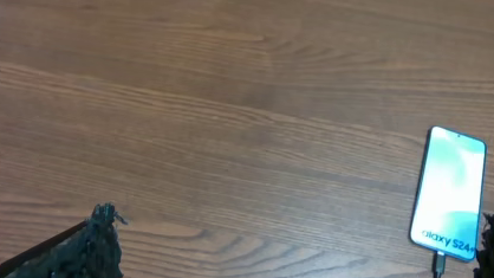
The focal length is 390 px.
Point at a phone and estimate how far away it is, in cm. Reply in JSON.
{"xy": [449, 192], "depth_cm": 46.6}
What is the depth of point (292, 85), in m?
0.531
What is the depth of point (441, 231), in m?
0.440
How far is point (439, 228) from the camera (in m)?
0.441
